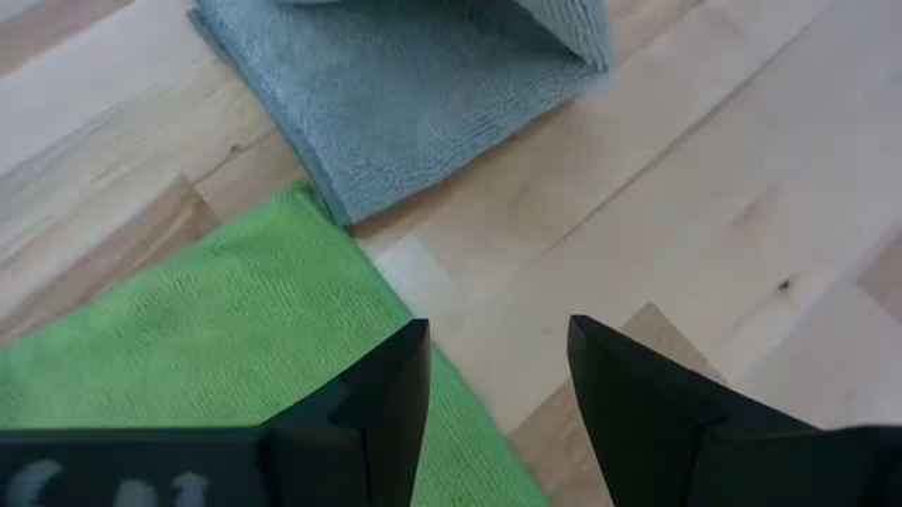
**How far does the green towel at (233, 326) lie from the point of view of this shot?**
Roughly 17.8 cm.

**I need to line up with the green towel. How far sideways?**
Left: 9.7 cm.

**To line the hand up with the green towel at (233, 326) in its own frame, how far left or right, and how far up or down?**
Left: 9.7 cm and down: 3.0 cm.

